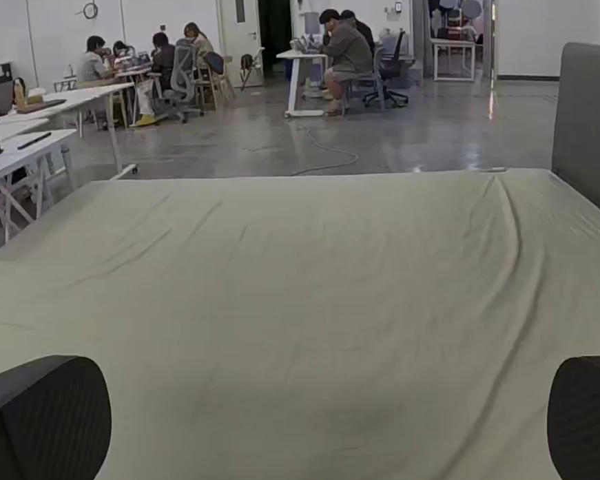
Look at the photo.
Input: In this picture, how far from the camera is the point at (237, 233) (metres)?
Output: 1.117
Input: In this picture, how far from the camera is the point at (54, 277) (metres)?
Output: 0.957
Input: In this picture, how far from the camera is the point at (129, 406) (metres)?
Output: 0.614
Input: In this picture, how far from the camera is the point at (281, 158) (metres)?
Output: 3.304
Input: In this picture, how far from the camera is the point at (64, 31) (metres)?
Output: 6.496
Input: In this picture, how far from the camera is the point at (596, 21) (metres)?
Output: 5.339
